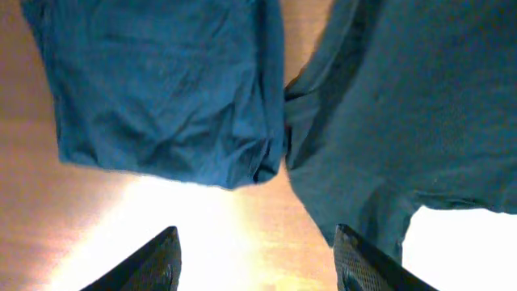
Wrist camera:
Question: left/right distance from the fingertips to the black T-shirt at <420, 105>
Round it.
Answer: Right by 7 inches.

